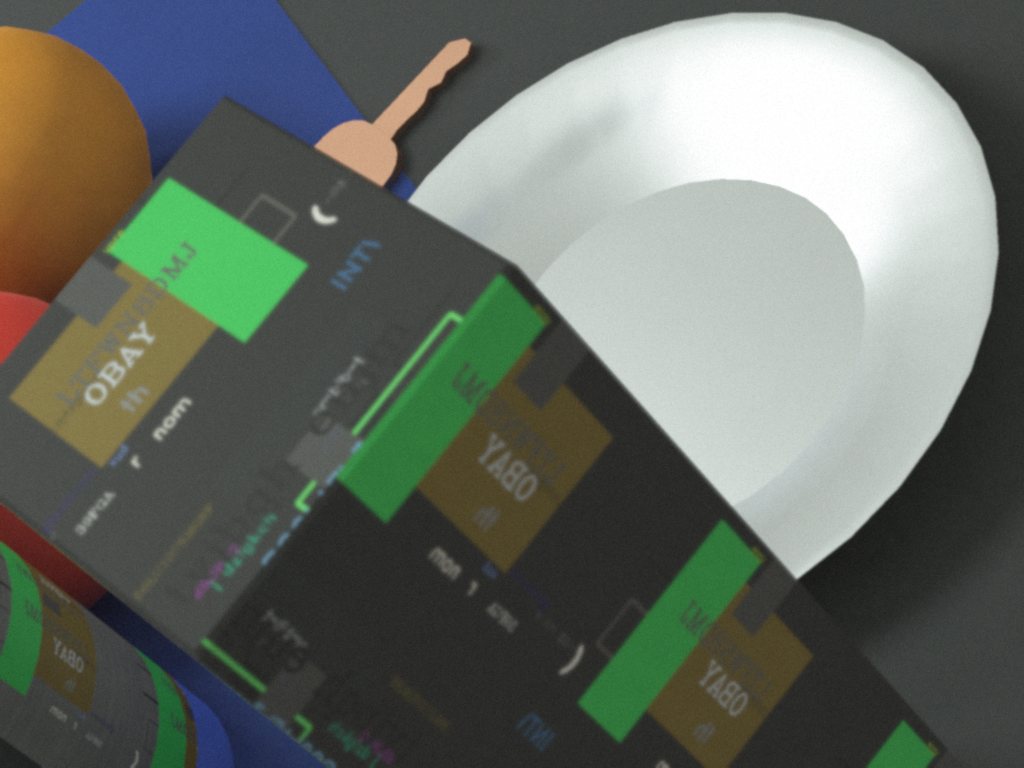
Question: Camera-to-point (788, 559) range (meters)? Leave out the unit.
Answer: 0.641

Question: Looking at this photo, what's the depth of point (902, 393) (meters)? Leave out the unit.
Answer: 0.653

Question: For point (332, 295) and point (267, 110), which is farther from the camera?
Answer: point (267, 110)

